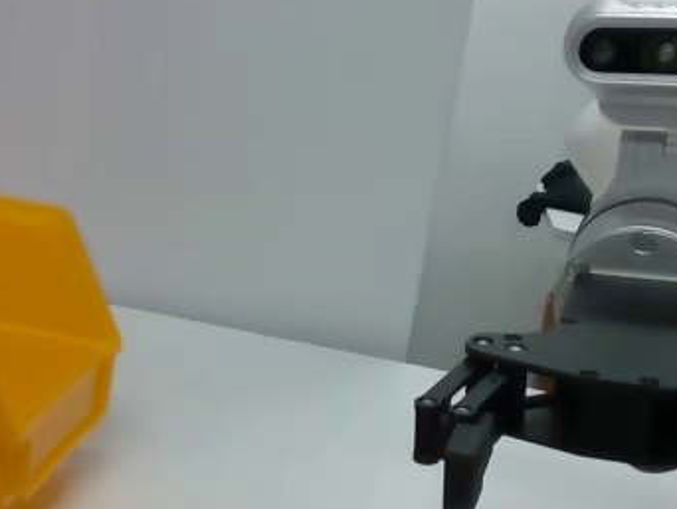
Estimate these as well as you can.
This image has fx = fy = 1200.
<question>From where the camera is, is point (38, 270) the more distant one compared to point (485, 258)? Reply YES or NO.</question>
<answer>NO</answer>
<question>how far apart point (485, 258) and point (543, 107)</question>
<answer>1.2 ft</answer>
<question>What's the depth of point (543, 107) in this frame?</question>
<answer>9.2 ft</answer>
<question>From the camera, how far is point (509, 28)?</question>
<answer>9.1 ft</answer>
